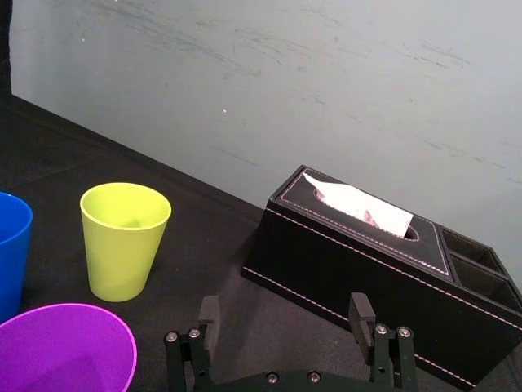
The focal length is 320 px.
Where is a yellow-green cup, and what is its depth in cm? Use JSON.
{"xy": [126, 216], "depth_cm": 27.5}
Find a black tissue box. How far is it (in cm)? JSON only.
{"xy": [435, 282], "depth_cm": 26.4}
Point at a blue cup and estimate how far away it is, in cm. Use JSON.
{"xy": [15, 211], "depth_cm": 21.0}
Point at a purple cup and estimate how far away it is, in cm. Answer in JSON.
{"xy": [77, 347], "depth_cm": 16.7}
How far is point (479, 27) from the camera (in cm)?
51.4
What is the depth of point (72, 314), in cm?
16.0
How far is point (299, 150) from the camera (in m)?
0.688
